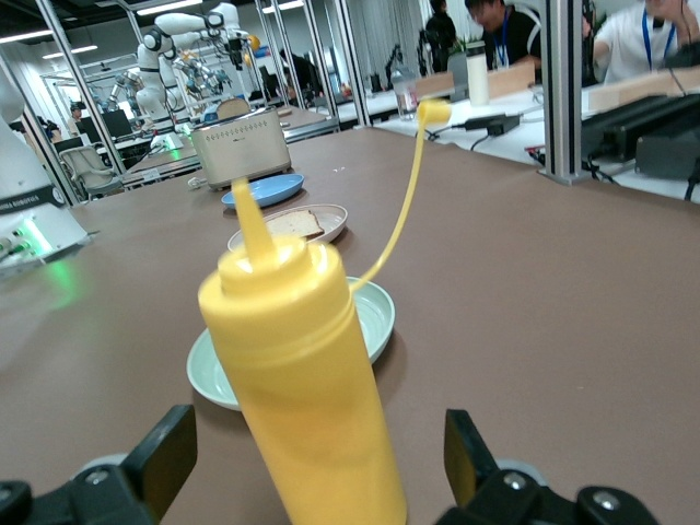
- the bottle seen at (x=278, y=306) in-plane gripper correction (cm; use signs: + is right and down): (-1.5, -4.7)
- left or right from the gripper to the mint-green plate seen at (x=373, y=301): right
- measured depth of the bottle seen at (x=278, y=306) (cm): 14.7
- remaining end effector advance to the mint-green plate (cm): 26.9
